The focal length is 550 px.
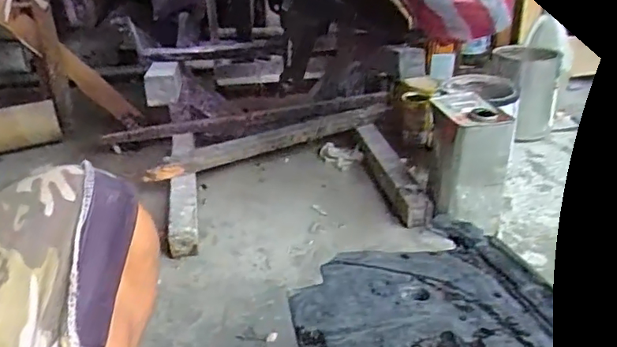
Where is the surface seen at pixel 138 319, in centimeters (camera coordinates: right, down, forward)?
(-11.7, 10.1, 37.6)

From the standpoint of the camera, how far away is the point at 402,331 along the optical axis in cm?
49.1

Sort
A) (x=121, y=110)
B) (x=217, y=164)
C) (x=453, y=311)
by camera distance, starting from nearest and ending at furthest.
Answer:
(x=453, y=311)
(x=217, y=164)
(x=121, y=110)

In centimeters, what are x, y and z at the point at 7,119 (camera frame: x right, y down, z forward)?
(-76.4, -13.7, 138.7)

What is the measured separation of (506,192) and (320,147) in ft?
1.429

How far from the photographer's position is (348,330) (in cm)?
49.9

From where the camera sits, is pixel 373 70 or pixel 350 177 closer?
pixel 350 177

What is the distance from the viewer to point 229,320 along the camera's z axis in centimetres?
84.8

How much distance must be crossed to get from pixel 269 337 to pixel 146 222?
47.0 cm

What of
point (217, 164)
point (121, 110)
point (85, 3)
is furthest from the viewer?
point (85, 3)

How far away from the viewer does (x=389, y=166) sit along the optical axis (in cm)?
117.6

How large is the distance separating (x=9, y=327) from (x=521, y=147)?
125.7 centimetres

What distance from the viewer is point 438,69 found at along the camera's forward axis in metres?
1.450

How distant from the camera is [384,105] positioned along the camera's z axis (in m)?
1.391

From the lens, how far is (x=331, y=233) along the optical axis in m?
1.055

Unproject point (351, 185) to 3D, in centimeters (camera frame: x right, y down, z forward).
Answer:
(9.4, 2.7, 118.8)

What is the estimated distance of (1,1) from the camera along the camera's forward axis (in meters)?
1.328

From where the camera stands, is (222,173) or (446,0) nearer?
(446,0)

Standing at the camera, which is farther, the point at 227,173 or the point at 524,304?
the point at 227,173

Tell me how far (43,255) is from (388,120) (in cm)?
111.8

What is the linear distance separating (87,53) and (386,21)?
1.127m

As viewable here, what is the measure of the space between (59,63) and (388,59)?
0.840 metres

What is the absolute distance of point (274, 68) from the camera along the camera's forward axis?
1586mm
